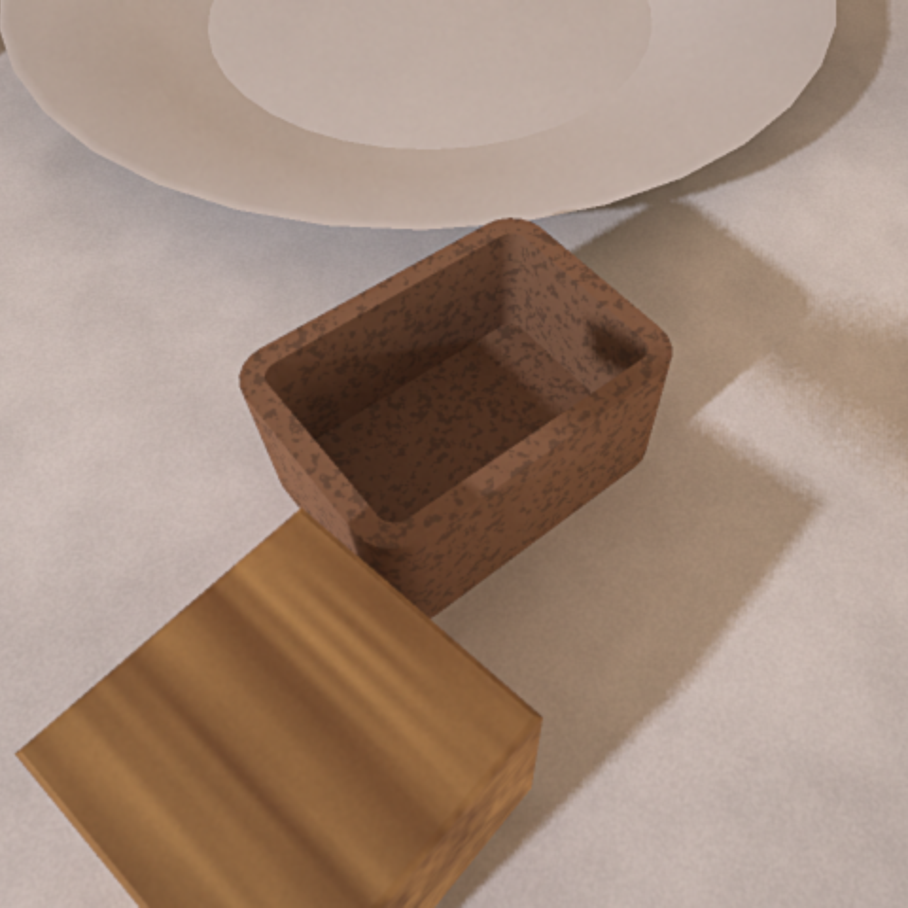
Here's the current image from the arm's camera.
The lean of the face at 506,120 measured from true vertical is 90 degrees.
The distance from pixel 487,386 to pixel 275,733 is 4.0 in.
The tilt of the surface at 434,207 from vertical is 68 degrees.
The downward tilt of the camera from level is 57 degrees.
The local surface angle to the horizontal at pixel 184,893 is 0 degrees.
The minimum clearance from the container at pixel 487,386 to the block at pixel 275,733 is 0.2 in.
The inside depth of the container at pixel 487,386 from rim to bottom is 1.1 in.
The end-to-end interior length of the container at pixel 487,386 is 2.4 in.
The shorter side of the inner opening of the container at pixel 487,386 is 1.7 in.
